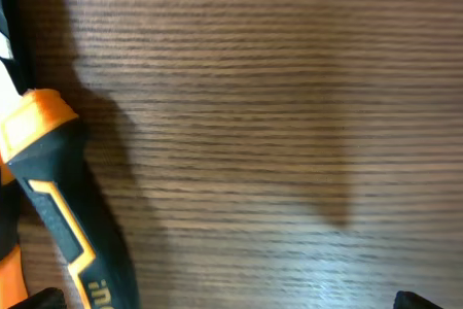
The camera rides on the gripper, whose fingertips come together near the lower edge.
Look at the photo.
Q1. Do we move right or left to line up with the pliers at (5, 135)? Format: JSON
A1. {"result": "left"}

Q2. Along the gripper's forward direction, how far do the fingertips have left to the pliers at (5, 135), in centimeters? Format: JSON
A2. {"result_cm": 1.3}

